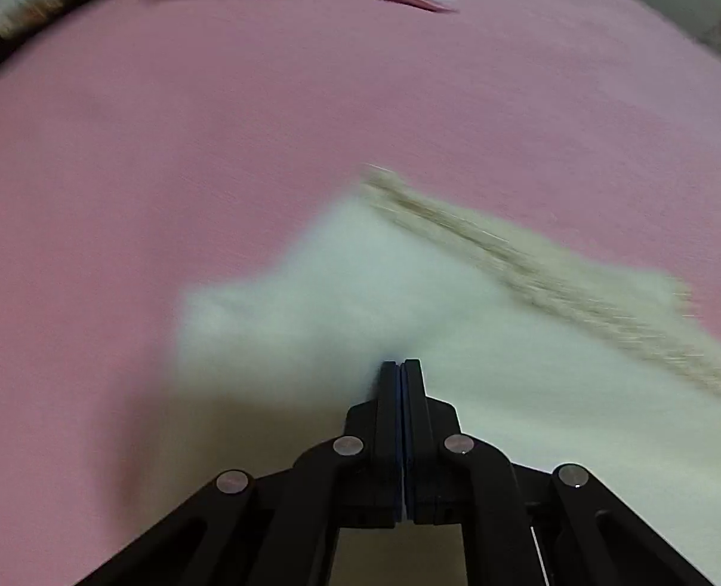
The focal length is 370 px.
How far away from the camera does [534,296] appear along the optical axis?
0.15m

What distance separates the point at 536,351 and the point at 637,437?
7.0 cm

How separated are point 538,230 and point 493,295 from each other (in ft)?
0.16

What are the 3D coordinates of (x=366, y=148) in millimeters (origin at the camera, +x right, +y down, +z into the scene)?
(2, -76, 183)

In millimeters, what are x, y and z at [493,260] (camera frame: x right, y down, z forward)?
(58, -14, 154)

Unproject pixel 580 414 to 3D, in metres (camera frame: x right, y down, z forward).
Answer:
(0.091, 0.052, 0.129)

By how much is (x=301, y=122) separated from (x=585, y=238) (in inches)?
6.64

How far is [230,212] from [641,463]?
0.23 m

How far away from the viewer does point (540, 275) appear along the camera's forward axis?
15.1cm

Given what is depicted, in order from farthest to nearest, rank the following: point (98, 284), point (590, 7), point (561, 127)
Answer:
point (590, 7)
point (561, 127)
point (98, 284)

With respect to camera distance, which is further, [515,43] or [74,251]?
[515,43]

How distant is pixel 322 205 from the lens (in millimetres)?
167

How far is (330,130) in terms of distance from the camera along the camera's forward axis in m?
0.19

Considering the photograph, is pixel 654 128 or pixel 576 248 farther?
pixel 654 128

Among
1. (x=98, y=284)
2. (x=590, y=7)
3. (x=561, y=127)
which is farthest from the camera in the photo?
(x=590, y=7)

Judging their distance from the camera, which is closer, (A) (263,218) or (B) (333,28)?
(A) (263,218)

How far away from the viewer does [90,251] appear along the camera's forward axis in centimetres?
15.6

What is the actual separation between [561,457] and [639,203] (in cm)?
16.8

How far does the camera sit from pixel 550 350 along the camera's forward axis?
137 millimetres

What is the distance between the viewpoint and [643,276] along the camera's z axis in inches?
6.14

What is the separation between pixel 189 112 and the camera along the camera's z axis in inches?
7.78

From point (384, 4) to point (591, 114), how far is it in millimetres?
218

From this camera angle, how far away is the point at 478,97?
8.34 inches
